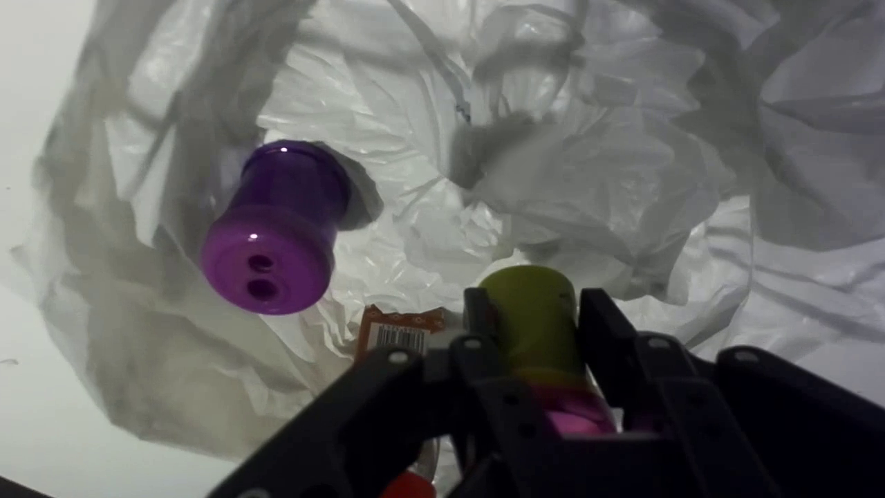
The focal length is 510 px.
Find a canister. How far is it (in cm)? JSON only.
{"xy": [276, 228], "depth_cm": 17.2}
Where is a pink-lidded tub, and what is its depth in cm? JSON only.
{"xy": [539, 346], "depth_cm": 15.0}
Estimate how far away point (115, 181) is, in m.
0.139
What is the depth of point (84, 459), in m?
0.414
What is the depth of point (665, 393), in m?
0.099
